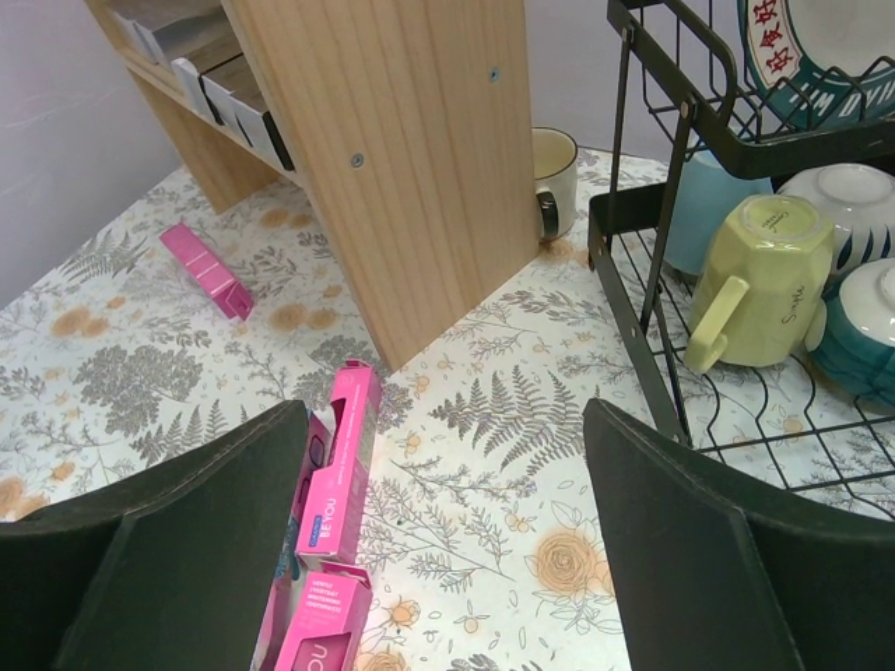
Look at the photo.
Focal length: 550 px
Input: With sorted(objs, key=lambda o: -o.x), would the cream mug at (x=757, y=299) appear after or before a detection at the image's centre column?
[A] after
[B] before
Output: B
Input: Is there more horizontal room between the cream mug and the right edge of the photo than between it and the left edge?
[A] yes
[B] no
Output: B
